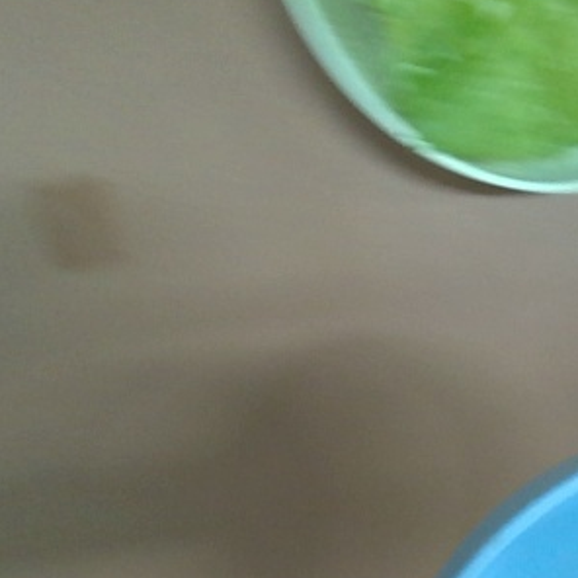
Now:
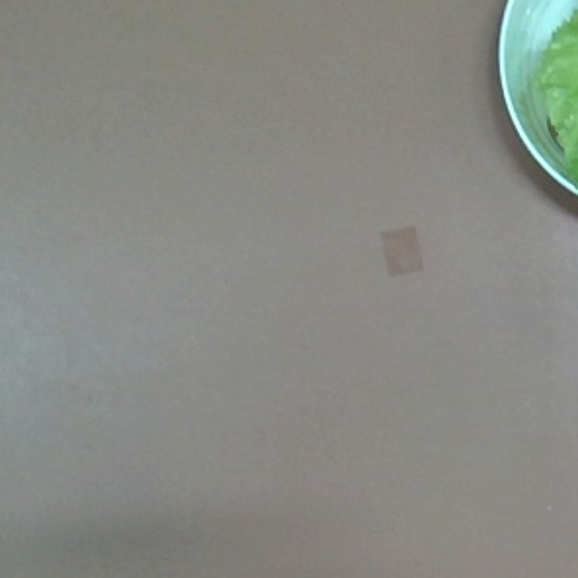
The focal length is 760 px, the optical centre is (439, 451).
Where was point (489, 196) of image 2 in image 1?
[249, 124]
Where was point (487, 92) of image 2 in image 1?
out of view
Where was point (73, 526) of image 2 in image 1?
out of view
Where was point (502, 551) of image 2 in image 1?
out of view
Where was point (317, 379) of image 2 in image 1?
out of view
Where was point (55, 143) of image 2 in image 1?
out of view
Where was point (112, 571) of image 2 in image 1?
out of view
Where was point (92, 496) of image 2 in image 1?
out of view
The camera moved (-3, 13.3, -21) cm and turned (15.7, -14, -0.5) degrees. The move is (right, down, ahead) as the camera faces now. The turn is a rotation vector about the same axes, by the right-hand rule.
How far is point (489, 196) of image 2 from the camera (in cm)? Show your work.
Match in image 1: (249, 124)
Lens distortion: small
Without the rotation = (249, 124) rotated by (-15.7, 14, 0.5) degrees = (448, 356)
Parallax in y = 356 - 196 = 160 px
Pixels from centre = 356 - 451 = -95 px
Depth = (focal length × move down - pixels from centre × move ahead) / parallax = (760 × 13.3 - (-95) × (-21)) / 160 = (10108 - 1995) / 160 = 8113 / 160 = 50.7 cm
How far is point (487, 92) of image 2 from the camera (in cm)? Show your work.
Match in image 1: out of view, so can't triangulate
Estimated depth ≈ 50.2 cm
